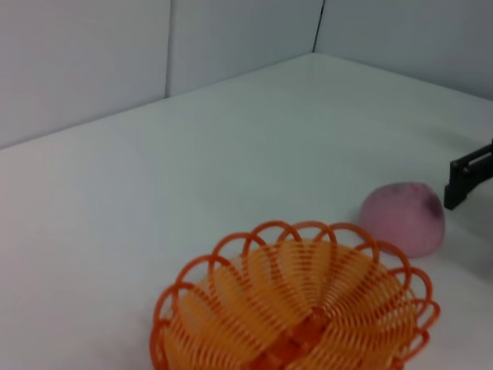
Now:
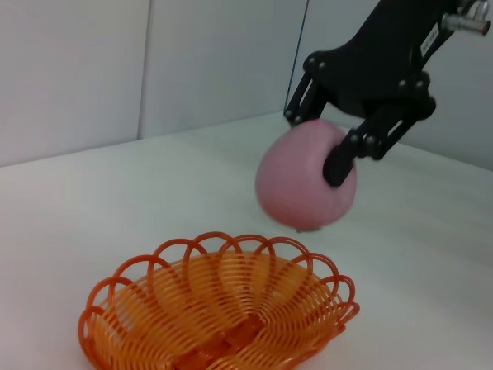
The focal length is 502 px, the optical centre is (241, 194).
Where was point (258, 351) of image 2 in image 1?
[328, 352]
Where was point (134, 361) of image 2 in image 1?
out of view
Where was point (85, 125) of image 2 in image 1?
[112, 88]
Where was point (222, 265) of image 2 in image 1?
[281, 256]
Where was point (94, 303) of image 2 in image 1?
[151, 300]
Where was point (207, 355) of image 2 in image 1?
[277, 359]
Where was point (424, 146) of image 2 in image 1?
[464, 89]
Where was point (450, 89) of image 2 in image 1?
out of view
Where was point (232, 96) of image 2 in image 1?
[260, 42]
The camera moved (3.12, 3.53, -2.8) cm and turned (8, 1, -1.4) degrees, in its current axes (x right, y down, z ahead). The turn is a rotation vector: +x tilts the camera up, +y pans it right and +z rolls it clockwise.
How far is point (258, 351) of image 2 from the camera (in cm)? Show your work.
Match in image 1: (328, 352)
Lens distortion: small
Without the rotation = (328, 352) rotated by (-8, -1, 1.4) degrees = (319, 435)
Shift in y = 435 − 351 = 84 px
Pixels from centre = 435 − 194 = 241 px
Depth = (focal length × move down − pixels from centre × move ahead) / shift = (502 × 3.53 − 241 × (-2.8)) / 84 = (1772.06 − (-674.8)) / 84 = 2446.86 / 84 = 29.1 cm
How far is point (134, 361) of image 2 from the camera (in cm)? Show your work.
Match in image 1: out of view, so can't triangulate
Depth by eye ≈ 26.8 cm
